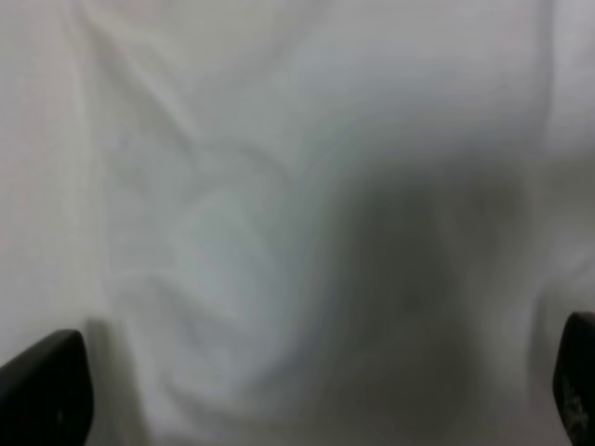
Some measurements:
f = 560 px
Relative to the camera, the spot at (x=97, y=354) sits at a depth of 123 mm.
Seen from the camera, the spot at (x=493, y=190) lies at a depth of 136 mm.
The spot at (x=575, y=295) is at a depth of 138 mm.
The actual distance between the spot at (x=17, y=221) and the spot at (x=575, y=295) is close to 129 mm.
Along the camera's viewing axis, the spot at (x=284, y=427) is 132 mm out.
In this image, the depth of the spot at (x=207, y=45) is roughly 130 mm.
The spot at (x=419, y=232) is at a depth of 134 mm.
Measured from the camera, the spot at (x=17, y=221) is 120 mm away.
